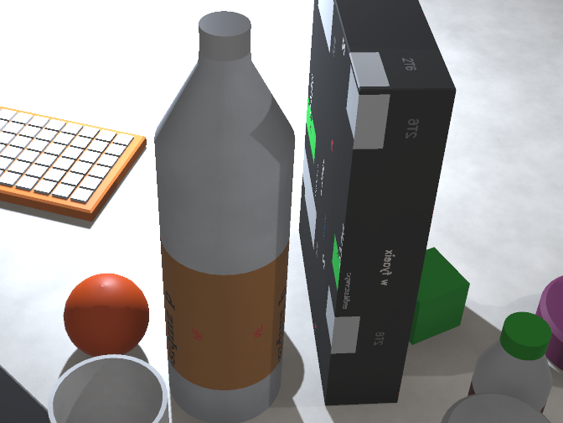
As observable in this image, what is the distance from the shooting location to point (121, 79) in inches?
41.41

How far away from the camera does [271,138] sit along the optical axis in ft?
1.794

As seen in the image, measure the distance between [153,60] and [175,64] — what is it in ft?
0.091

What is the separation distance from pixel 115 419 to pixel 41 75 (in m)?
0.545

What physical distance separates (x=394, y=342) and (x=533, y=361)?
0.113m

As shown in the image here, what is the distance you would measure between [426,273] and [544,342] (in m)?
0.186

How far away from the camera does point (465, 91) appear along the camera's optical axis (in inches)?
41.77

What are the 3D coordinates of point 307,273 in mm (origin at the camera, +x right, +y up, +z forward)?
(23, -53, 795)

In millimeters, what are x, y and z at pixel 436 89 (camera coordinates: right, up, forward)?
(89, 70, 526)

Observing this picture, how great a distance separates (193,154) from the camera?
0.539 meters

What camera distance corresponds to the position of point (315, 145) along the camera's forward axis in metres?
0.723

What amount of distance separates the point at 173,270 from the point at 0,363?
209 millimetres

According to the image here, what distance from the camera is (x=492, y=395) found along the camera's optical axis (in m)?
0.579

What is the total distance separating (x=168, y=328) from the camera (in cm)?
65.6

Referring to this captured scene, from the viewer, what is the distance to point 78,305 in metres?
0.696

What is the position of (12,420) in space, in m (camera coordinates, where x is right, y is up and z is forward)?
(-0.198, -0.153, 0.673)

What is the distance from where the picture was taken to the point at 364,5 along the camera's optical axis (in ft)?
1.972

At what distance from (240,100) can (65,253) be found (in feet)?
1.161
